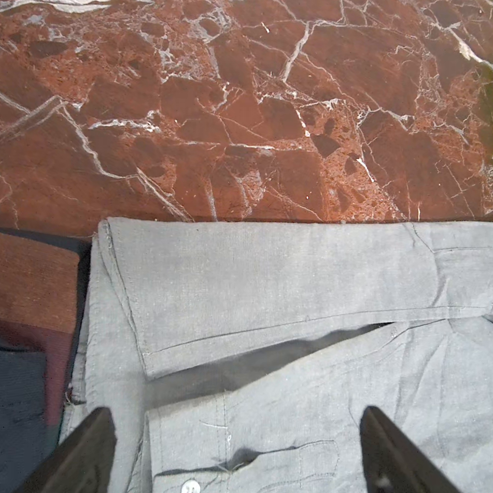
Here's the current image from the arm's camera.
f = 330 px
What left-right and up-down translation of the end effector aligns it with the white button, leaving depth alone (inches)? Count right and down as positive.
(-1.1, 5.4)
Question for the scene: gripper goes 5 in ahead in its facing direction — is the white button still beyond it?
no
